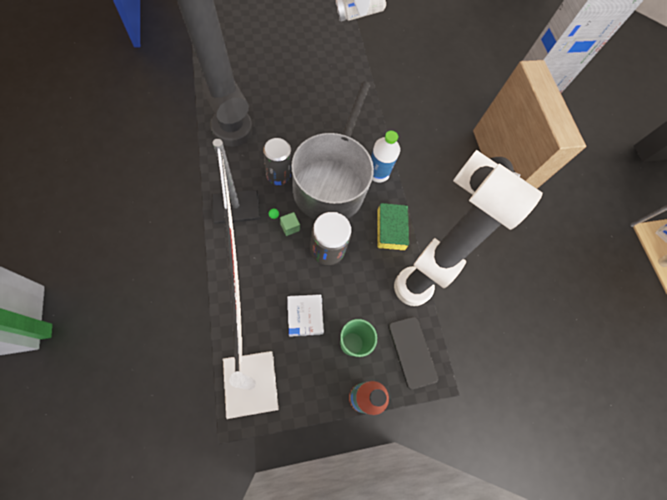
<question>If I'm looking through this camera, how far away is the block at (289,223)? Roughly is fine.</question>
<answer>0.9m.</answer>
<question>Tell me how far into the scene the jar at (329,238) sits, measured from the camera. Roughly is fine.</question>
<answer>0.8m.</answer>
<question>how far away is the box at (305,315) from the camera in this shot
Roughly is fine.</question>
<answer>0.9m.</answer>
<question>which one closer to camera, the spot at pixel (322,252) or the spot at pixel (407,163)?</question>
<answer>The spot at pixel (322,252).</answer>
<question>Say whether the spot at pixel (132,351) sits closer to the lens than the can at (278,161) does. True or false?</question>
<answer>False.</answer>
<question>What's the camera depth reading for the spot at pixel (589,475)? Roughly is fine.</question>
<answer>1.6m.</answer>
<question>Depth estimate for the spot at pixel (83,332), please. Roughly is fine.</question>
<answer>1.6m.</answer>
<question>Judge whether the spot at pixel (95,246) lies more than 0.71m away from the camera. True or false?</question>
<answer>True.</answer>
